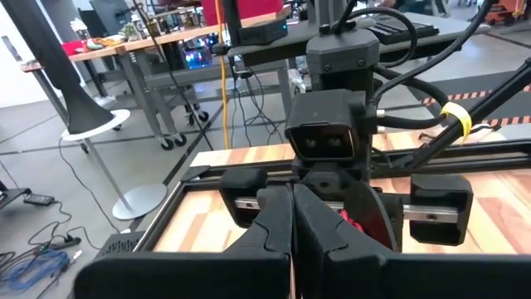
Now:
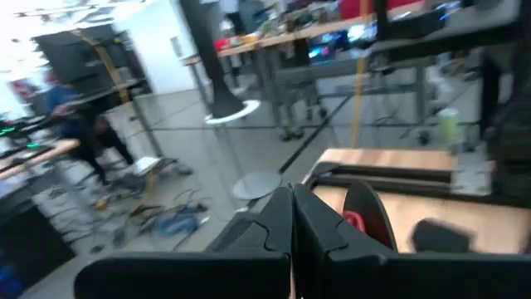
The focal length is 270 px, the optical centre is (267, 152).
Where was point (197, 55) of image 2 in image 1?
[36, 59]
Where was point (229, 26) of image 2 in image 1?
[84, 26]
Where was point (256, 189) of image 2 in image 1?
[140, 206]
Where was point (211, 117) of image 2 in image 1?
[69, 133]
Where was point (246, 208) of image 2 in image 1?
[129, 228]
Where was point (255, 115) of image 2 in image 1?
[129, 126]
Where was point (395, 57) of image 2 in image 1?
[250, 62]
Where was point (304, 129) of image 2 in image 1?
[186, 135]
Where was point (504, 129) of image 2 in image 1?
moved
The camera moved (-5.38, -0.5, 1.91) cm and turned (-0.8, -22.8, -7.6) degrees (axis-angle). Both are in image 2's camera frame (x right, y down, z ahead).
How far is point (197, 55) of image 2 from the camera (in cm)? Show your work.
In image 1: (36, 59)
Lens distortion: small
Corrected for the turn = (36, 59) rotated by (0.8, 22.8, 7.6) degrees = (191, 56)
Shift in x = 191 - 197 = -6 px, too small to triangulate
Depth by eye: about 170.2 cm
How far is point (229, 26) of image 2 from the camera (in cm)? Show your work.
In image 1: (84, 26)
Lens distortion: small
Corrected for the turn = (84, 26) rotated by (0.8, 22.8, 7.6) degrees = (227, 27)
Shift in x = 227 - 229 = -2 px, too small to triangulate
Depth by eye: about 292.5 cm
